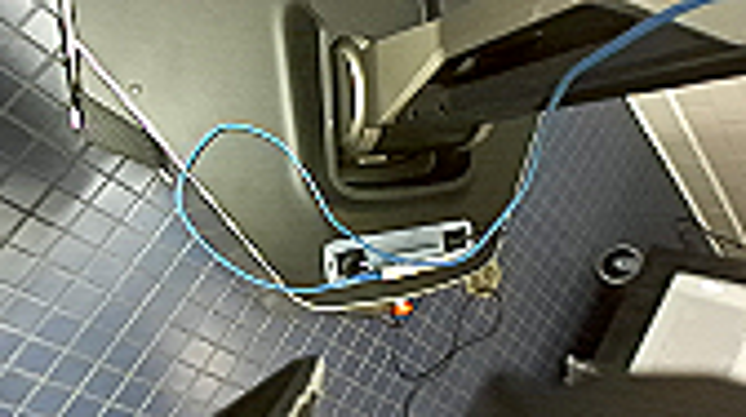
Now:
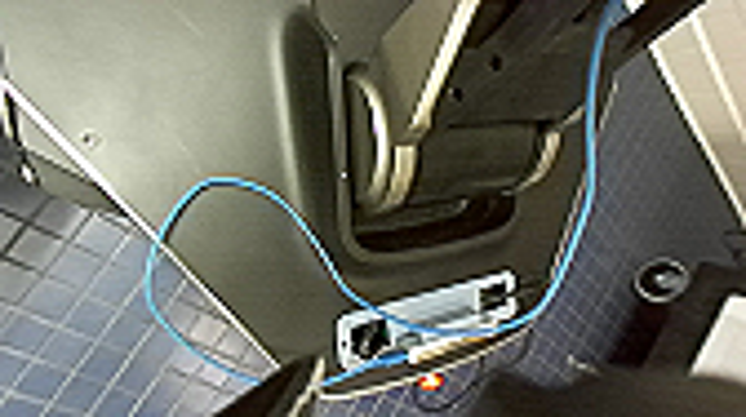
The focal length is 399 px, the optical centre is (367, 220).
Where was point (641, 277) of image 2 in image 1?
[602, 262]
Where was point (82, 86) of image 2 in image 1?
[131, 47]
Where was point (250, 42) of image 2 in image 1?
[258, 22]
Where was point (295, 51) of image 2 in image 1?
[292, 29]
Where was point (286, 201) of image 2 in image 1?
[285, 144]
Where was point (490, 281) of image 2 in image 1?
[451, 226]
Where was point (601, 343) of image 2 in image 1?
[567, 323]
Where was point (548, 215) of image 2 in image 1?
[499, 175]
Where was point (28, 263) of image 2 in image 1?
[50, 220]
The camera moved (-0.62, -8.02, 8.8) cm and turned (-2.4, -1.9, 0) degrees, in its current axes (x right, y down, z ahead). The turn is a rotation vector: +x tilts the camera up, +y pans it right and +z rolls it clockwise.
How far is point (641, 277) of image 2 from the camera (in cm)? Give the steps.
Same point in image 1: (602, 262)
Lens distortion: small
Without the rotation = (602, 262) rotated by (2.4, 1.9, 0) degrees = (619, 246)
Parallax in y = 246 - 277 = -31 px
Pixels from centre = 246 - 220 = 26 px
Depth = (focal length * move down - pixels from centre * move ahead) / parallax = (399 * (-8.02) - 26 * 8.8) / (-31) = (-3199.98 - 228.8) / (-31) = -3428.78 / (-31) = 110.6 cm
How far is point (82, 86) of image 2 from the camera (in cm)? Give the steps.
Same point in image 1: (131, 47)
Lens distortion: small
Without the rotation = (131, 47) rotated by (2.4, 1.9, 0) degrees = (144, 30)
Parallax in x = 144 - 82 = 62 px
Pixels from centre = 144 - 367 = -223 px
Depth = (focal length * move right - pixels from centre * move ahead) / parallax = (399 * (-0.62) - (-223) * 8.8) / 62 = (-247.38 - (-1962.4)) / 62 = 1715.02 / 62 = 27.7 cm
